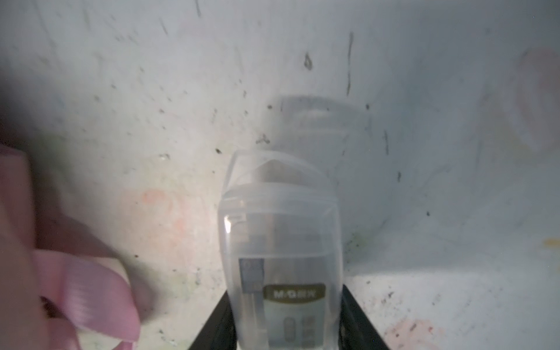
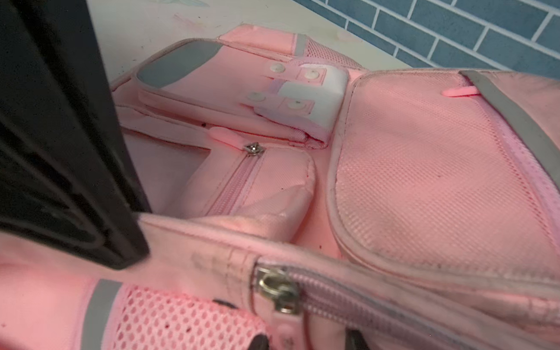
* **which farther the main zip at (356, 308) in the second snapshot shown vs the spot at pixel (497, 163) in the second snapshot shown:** The spot at pixel (497, 163) in the second snapshot shown
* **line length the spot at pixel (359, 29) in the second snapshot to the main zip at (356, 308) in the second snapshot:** 60.5 cm
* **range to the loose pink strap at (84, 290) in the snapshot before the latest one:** 9.9 cm
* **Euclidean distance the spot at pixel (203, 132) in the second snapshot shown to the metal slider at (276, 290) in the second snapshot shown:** 13.8 cm
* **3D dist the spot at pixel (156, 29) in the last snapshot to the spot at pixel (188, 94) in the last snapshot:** 30.1 cm
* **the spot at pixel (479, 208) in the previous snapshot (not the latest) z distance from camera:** 8.7 cm
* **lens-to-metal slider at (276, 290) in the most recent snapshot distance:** 8.8 cm
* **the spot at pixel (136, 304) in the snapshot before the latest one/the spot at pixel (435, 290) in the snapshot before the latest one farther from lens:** The spot at pixel (136, 304) in the snapshot before the latest one
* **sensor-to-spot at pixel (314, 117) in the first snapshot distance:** 8.0 cm
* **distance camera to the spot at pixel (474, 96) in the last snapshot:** 22.4 cm
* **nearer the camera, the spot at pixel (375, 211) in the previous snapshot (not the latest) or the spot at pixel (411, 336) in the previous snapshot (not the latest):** The spot at pixel (375, 211) in the previous snapshot (not the latest)
